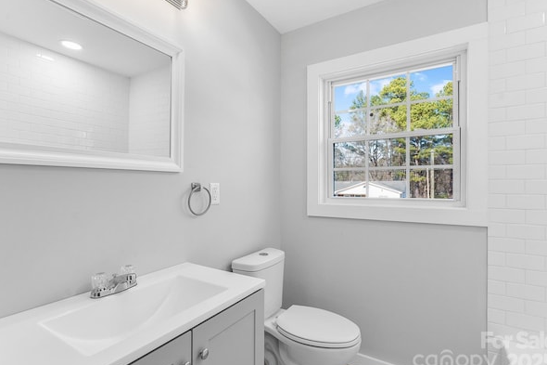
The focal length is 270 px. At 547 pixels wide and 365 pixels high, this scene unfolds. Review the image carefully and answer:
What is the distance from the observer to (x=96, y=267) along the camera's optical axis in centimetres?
106

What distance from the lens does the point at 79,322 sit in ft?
2.90

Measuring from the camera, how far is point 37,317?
837 mm

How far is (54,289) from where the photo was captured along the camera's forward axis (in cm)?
95

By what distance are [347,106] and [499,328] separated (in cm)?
168

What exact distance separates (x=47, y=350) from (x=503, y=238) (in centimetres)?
200

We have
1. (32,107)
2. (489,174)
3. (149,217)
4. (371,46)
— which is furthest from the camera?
(371,46)

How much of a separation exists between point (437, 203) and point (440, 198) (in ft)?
0.15

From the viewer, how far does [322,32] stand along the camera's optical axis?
209 centimetres

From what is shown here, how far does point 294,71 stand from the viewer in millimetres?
2217

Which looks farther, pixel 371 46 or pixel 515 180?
pixel 371 46

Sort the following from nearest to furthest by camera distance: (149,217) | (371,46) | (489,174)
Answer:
(149,217) → (489,174) → (371,46)

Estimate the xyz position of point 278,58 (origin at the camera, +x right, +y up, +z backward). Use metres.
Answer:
(0.05, 1.02, -2.26)

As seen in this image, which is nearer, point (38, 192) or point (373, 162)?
point (38, 192)

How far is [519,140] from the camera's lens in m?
1.44

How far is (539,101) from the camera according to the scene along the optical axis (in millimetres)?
1401

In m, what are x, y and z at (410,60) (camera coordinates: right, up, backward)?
(0.90, 0.80, -1.79)

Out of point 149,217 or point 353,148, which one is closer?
point 149,217

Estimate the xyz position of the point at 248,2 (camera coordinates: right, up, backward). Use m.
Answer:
(-0.17, 1.24, -1.91)

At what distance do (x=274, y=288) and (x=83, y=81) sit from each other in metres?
1.48

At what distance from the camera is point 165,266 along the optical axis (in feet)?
4.30

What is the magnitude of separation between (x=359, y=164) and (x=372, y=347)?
1.28 metres

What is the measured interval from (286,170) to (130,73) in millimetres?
1318
